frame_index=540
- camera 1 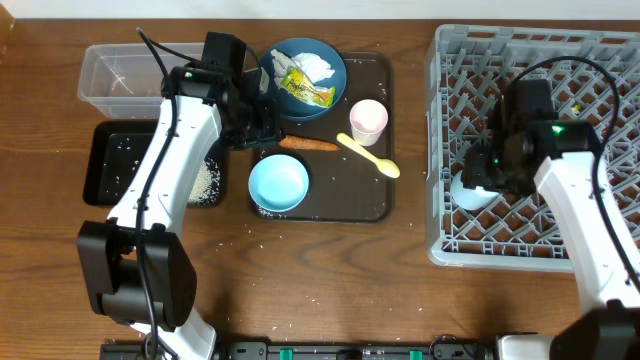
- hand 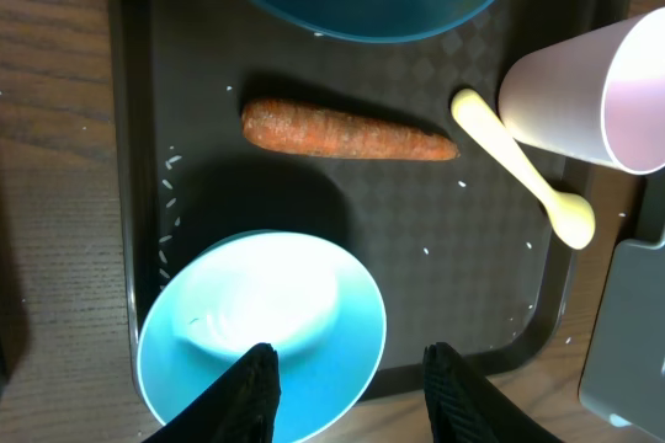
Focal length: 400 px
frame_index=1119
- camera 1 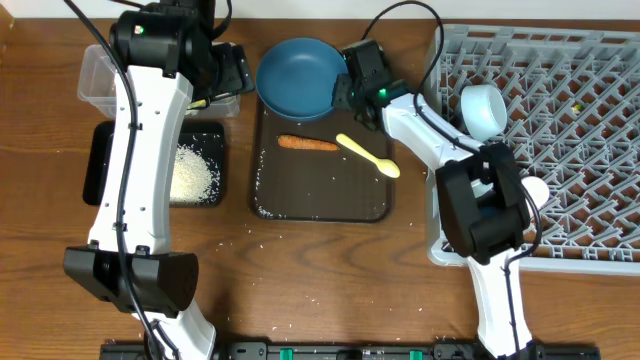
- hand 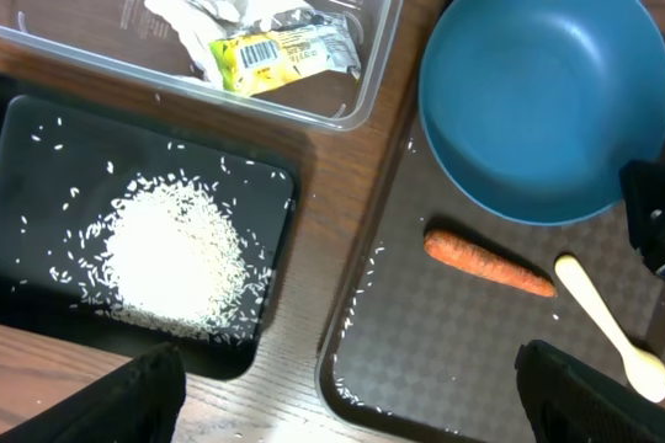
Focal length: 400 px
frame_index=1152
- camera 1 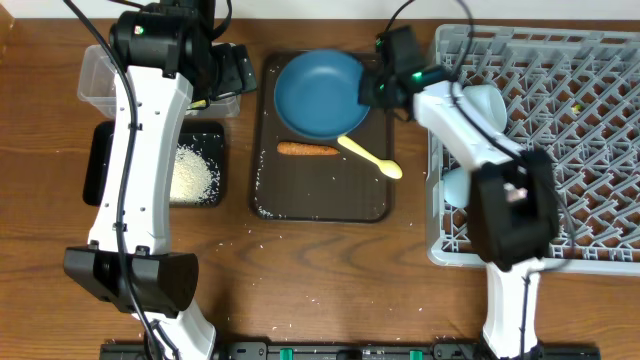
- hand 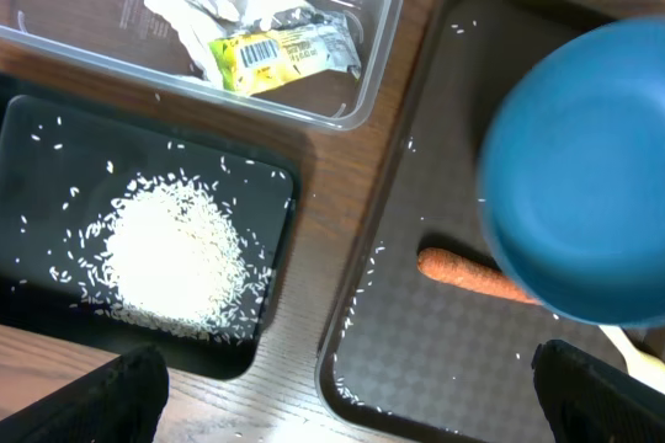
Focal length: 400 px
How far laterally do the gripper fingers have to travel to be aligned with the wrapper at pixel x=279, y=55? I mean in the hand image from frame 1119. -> Left 50 mm
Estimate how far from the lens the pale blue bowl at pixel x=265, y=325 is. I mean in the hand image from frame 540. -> 238 mm
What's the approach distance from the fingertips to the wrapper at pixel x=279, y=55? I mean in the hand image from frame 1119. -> 244 mm
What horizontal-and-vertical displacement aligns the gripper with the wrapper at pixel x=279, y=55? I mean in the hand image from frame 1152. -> Left 50 mm and up 53 mm
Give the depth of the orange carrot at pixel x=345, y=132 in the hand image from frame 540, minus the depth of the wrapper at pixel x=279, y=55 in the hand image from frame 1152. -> -88 mm
